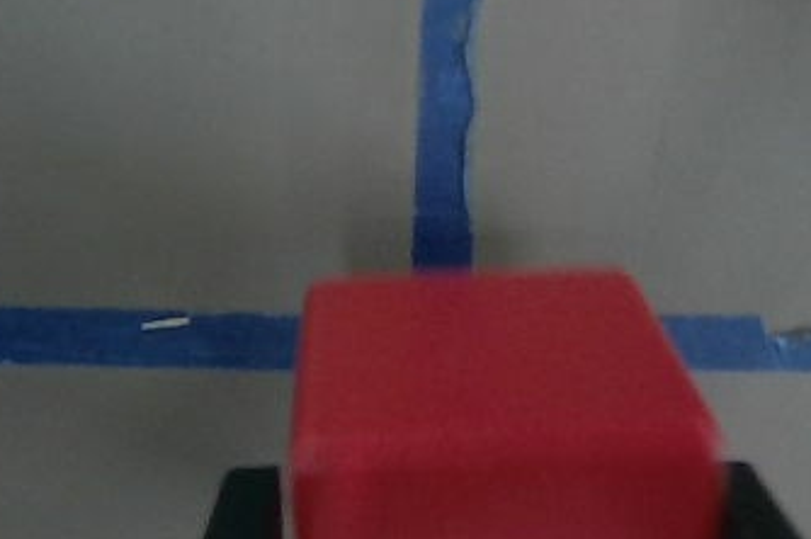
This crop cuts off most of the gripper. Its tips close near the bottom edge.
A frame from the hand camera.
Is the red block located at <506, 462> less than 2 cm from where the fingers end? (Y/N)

N

